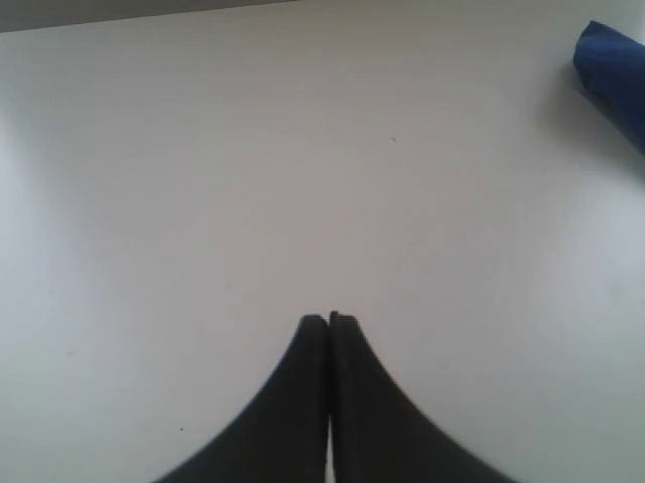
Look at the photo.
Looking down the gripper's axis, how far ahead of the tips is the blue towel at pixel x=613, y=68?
~13.2 inches
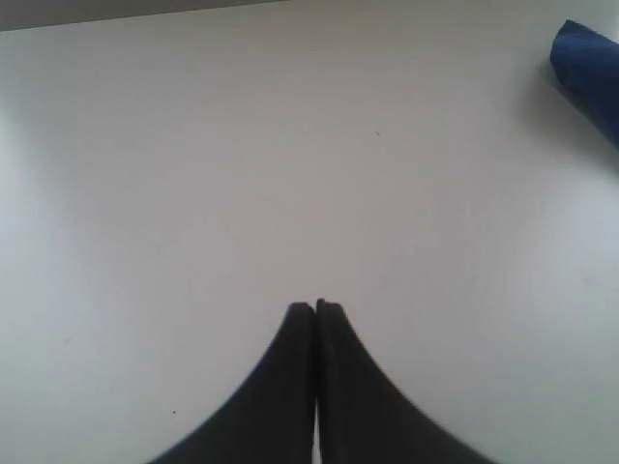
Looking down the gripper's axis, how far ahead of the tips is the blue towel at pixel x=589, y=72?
~12.8 inches
